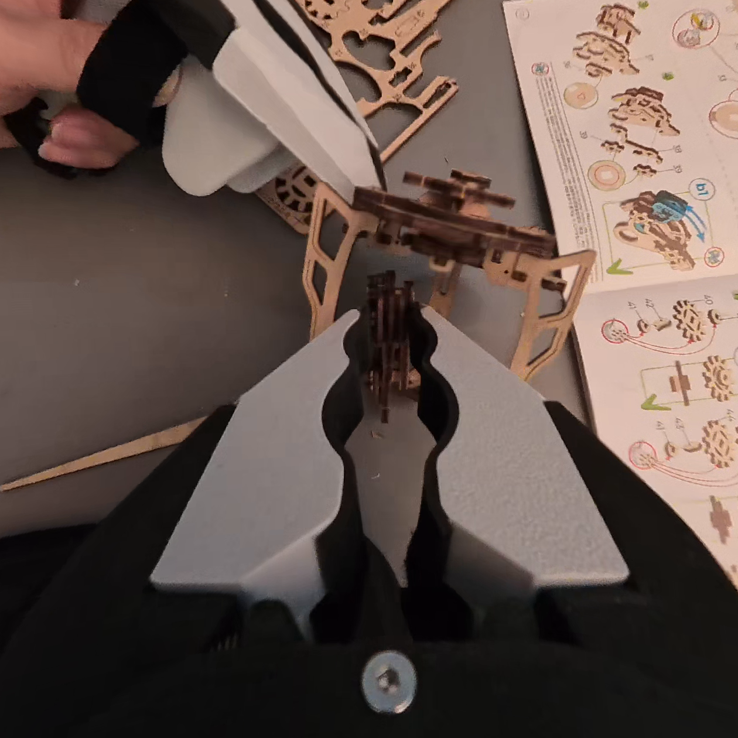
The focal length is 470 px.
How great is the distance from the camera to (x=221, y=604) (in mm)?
64

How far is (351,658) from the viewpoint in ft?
0.175

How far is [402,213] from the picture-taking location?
0.129 metres

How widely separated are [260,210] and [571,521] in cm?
18.3

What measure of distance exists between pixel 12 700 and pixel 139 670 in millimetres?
13

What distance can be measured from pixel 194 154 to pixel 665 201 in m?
0.178

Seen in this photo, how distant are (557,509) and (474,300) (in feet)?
0.418

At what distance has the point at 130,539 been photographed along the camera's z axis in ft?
0.239

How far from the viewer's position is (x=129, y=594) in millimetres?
66

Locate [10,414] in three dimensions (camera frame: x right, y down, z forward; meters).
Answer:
(-0.143, 0.018, 0.200)

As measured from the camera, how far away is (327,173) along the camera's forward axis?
14.1 centimetres

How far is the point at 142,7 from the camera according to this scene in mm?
131

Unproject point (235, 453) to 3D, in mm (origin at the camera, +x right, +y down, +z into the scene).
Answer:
(-23, 15, 86)

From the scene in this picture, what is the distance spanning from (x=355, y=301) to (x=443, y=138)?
3.37 inches

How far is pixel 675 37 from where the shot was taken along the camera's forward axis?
0.664 feet

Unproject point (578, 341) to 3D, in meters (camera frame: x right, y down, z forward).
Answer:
(0.081, -0.011, 0.176)

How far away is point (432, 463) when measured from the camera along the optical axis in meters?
0.082
